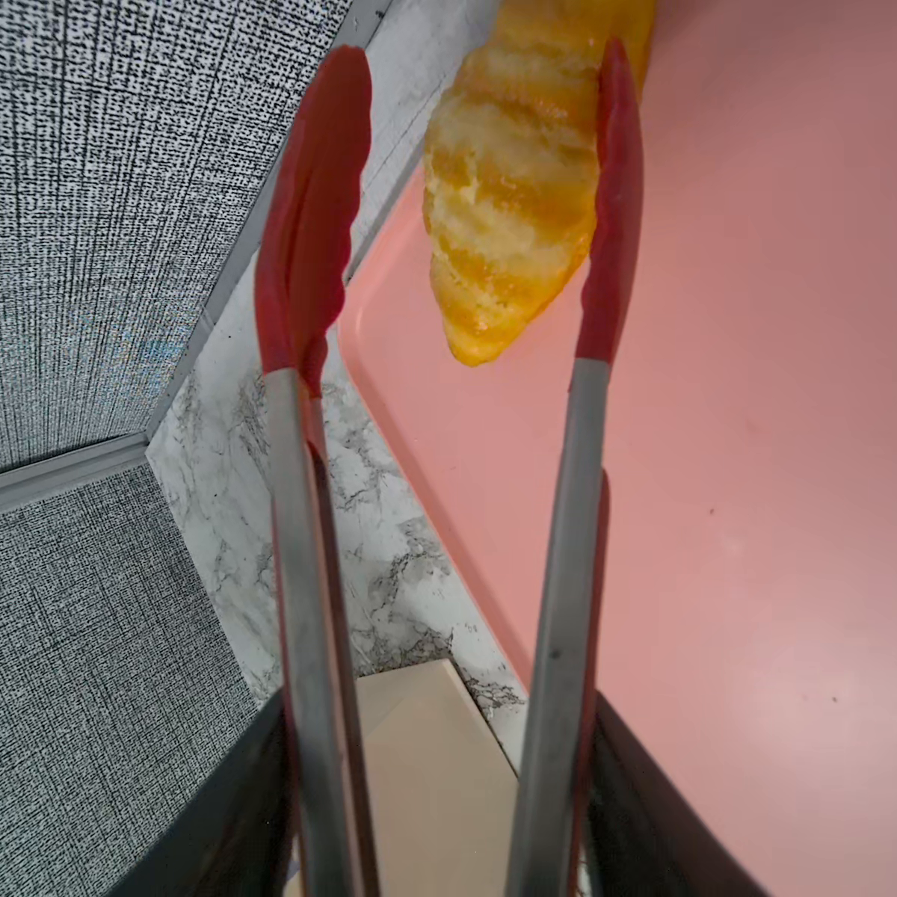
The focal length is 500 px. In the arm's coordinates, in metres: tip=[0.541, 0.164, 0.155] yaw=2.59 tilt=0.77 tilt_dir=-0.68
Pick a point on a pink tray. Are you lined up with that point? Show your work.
Pink tray: pixel (892, 614)
Spot straight below the gripper: (685, 474)
Error right in the picture ≈ 0.065 m
Error up in the picture ≈ -0.025 m
Picture right, in the arm's axes = (cos(yaw), sin(yaw)) = (cos(2.59), sin(2.59)) = (-0.852, 0.524)
Picture up, in the arm's axes = (-sin(yaw), cos(yaw)) = (-0.524, -0.852)
Move = error right × picture right + error up × picture up = 0.065 × (-0.852, 0.524) + (-0.025) × (-0.524, -0.852) = (-0.042, 0.055) m
New position = tip + move = (0.541, 0.164) + (-0.042, 0.055) = (0.499, 0.219) m
Distance to move = √((-0.042)² + 0.055²) = 0.069 m
Lined up (within 0.02 m)? 0.069 ≥ 0.02, so no
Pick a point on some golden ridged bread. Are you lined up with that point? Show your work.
Golden ridged bread: pixel (508, 207)
Spot straight below the gripper: (685, 474)
Error right in the picture ≈ -0.042 m
Error up in the picture ≈ 0.085 m
Picture right, in the arm's axes = (cos(yaw), sin(yaw)) = (cos(2.59), sin(2.59)) = (-0.852, 0.524)
Picture up, in the arm's axes = (-sin(yaw), cos(yaw)) = (-0.524, -0.852)
Move = error right × picture right + error up × picture up = -0.042 × (-0.852, 0.524) + 0.085 × (-0.524, -0.852) = (-0.009, -0.094) m
New position = tip + move = (0.541, 0.164) + (-0.009, -0.094) = (0.532, 0.070) m
Distance to move = √((-0.009)² + (-0.094)²) = 0.094 m
Lined up (within 0.02 m)? 0.094 ≥ 0.02, so no
